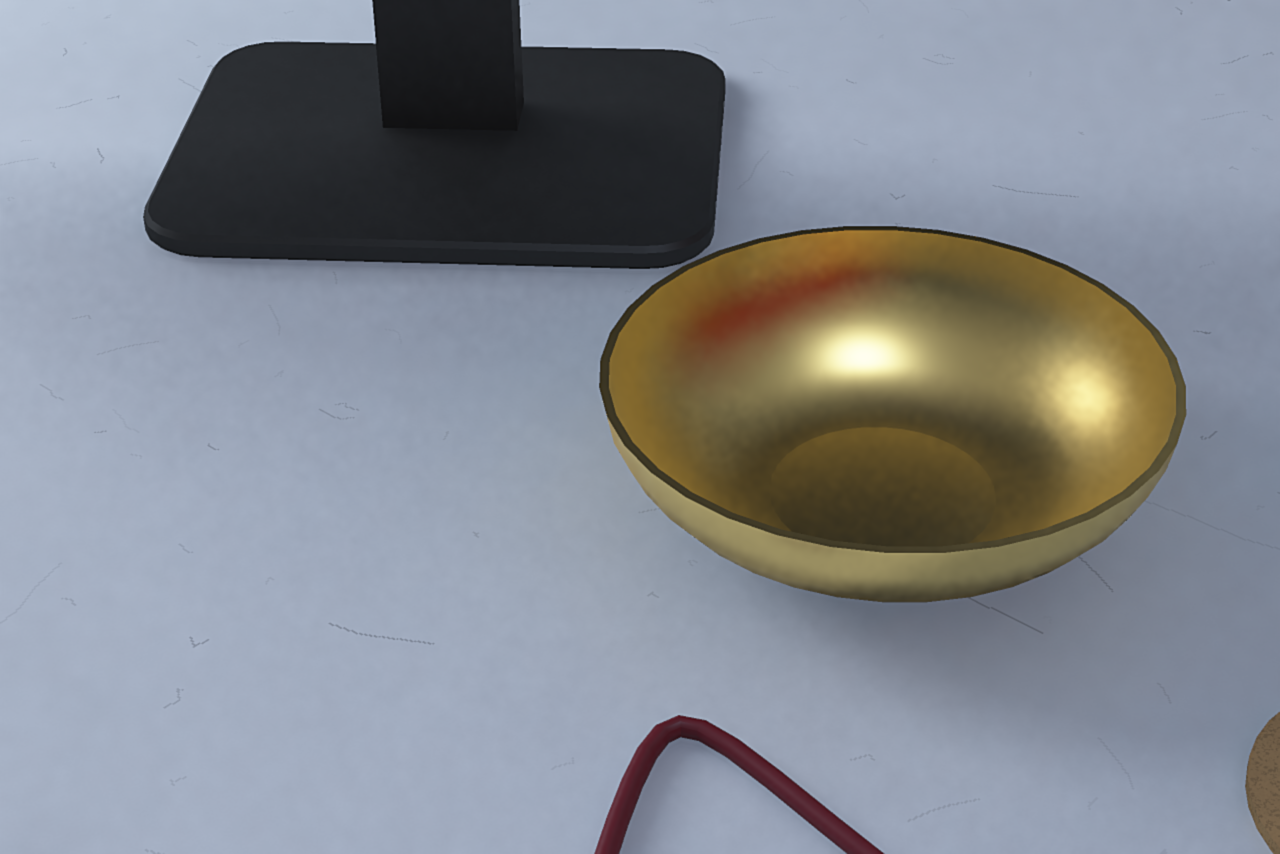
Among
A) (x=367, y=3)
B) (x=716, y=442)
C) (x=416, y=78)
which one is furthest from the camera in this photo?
(x=367, y=3)

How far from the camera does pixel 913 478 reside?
74.0cm

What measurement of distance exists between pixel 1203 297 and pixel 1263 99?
0.167 metres

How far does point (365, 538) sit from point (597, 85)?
0.303 m

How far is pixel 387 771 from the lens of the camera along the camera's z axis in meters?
0.637

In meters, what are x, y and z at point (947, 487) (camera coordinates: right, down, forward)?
(0.099, 0.019, 0.736)

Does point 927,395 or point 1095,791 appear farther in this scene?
point 927,395

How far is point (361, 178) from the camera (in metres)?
0.894

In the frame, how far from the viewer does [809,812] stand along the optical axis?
615 mm

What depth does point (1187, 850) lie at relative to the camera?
2.000ft

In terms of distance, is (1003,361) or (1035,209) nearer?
(1003,361)

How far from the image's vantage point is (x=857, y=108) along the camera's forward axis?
0.960 m

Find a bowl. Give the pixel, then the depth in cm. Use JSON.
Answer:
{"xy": [891, 409], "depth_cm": 77.0}

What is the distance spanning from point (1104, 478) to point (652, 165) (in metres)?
0.261

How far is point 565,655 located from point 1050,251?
290mm

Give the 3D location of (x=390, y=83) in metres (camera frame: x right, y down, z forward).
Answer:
(-0.100, -0.138, 0.917)

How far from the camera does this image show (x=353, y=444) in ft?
2.511

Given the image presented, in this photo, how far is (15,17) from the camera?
41.00 inches
